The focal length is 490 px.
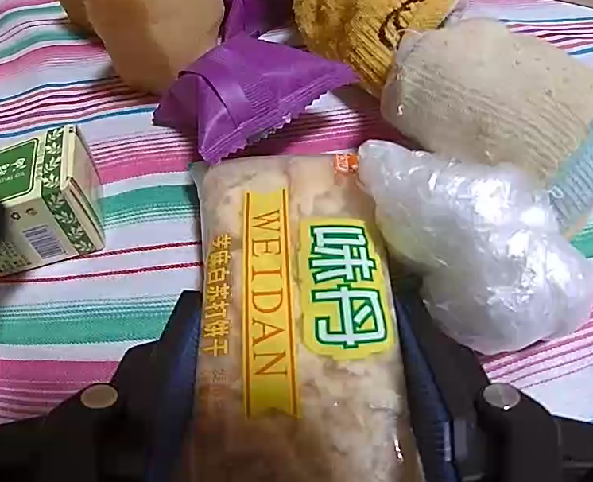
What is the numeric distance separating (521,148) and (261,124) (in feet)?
0.251

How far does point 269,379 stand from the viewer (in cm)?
9.8

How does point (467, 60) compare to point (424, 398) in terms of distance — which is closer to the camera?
point (424, 398)

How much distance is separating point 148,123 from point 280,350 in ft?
0.396

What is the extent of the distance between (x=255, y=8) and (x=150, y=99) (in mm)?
63

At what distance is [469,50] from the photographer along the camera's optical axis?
0.420ft

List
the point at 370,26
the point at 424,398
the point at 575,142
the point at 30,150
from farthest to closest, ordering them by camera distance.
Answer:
the point at 370,26 > the point at 30,150 > the point at 575,142 > the point at 424,398

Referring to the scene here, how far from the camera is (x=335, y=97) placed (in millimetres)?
181

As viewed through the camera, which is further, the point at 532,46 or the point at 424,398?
the point at 532,46

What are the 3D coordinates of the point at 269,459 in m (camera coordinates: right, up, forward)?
(-0.005, -0.044, 0.090)

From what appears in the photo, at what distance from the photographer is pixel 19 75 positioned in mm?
221

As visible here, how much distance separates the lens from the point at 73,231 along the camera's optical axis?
0.457 feet

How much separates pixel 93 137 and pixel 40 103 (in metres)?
0.048

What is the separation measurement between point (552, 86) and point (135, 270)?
0.437 ft

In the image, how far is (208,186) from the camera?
0.135 m

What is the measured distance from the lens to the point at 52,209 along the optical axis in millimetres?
130

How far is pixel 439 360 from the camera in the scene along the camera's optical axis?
0.092 meters

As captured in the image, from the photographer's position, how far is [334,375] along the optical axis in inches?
3.84

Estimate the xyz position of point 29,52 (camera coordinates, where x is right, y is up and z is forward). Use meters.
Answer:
(-0.154, 0.103, 0.233)

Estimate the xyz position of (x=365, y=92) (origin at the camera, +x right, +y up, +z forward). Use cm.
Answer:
(2.7, 5.7, 18.0)

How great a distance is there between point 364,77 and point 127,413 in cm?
13.5

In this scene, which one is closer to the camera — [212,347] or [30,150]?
[212,347]

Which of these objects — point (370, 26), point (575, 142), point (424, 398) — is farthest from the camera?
point (370, 26)
